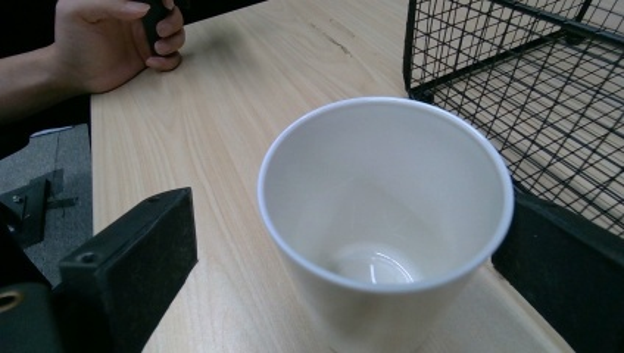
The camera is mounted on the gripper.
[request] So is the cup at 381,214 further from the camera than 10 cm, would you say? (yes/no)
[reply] yes
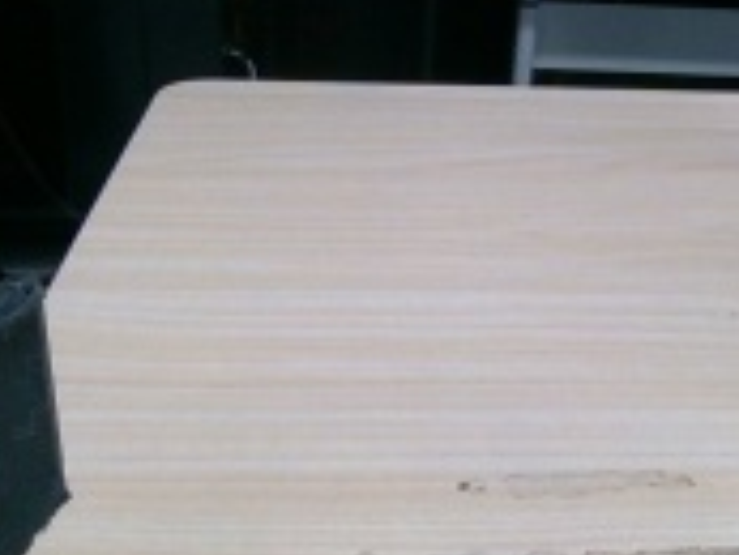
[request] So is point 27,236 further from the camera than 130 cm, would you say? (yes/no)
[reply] yes
